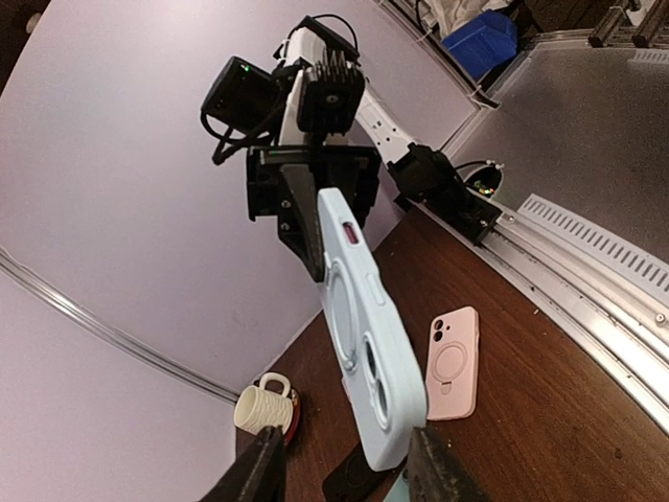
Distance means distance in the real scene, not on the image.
The distance separating the spot at (x=498, y=149) and the spot at (x=277, y=188) is roughly 52.0 centimeters.
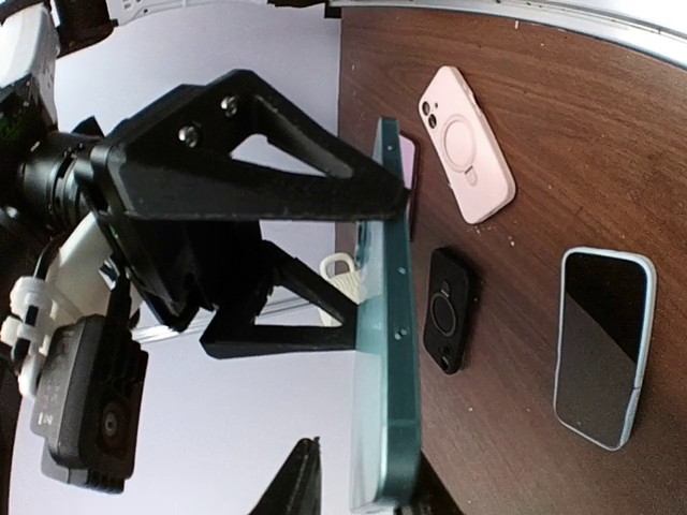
The distance separating the spot at (x=655, y=283) and the spot at (x=298, y=56) is roughly 67.2 centimeters.
